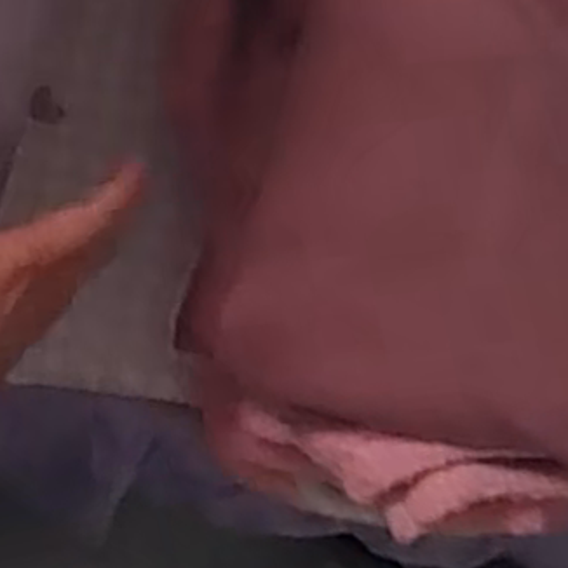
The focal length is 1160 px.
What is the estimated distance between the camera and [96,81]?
2.379ft

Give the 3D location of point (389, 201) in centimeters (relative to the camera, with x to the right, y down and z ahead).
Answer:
(4.9, -3.9, 54.9)

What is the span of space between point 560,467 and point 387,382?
0.377 feet

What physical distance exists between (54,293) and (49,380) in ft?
0.681

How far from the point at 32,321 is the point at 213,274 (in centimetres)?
10.2

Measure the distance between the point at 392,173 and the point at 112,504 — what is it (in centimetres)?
33.1

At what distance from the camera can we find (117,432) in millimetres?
707

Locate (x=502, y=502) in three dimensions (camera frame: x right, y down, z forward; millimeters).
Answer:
(108, 108, 597)

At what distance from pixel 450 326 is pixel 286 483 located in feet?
0.650

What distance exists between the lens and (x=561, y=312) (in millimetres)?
551

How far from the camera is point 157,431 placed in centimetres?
69.8

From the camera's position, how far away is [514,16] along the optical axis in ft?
1.880

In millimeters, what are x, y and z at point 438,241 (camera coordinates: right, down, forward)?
(71, -20, 546)

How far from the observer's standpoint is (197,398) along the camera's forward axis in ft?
2.257

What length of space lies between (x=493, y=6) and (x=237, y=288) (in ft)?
0.617

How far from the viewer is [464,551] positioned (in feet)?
2.430

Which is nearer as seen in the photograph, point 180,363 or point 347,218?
point 347,218

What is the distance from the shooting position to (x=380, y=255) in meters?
0.546

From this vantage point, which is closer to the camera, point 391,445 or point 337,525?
point 391,445

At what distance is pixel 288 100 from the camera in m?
0.566
